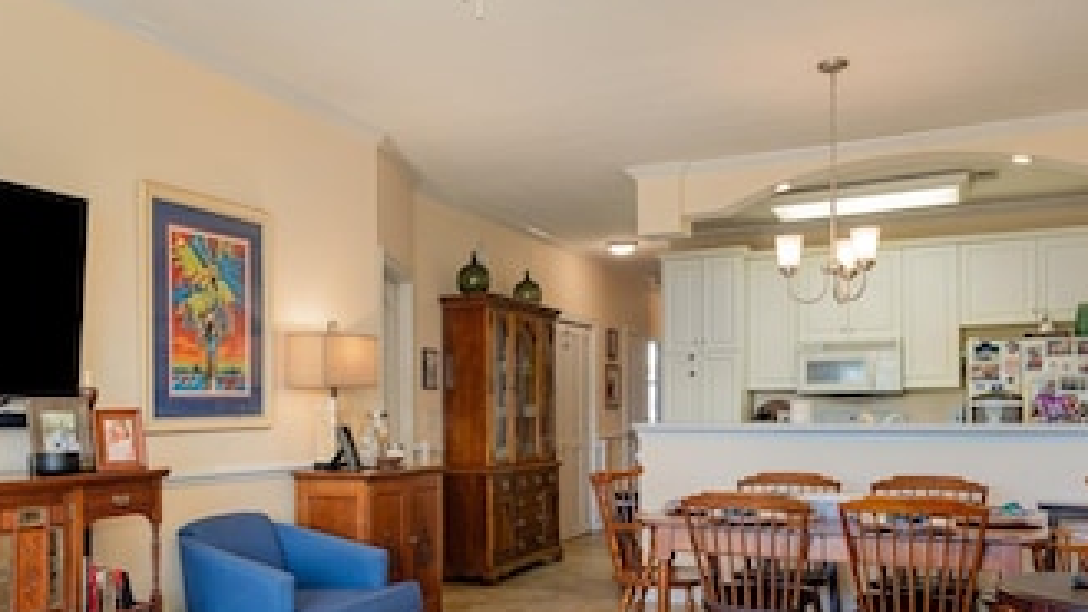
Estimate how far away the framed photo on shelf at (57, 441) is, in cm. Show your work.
Endpoints: (60, 399), (60, 474)
Physical size ~ 25.3 cm
Size in pixels = 474 - 399 = 75 px
Focal length ~ 960 px
Distance = focal length * physical size / size in pixels = 960 * 25.3 / 75 = 323.8 cm
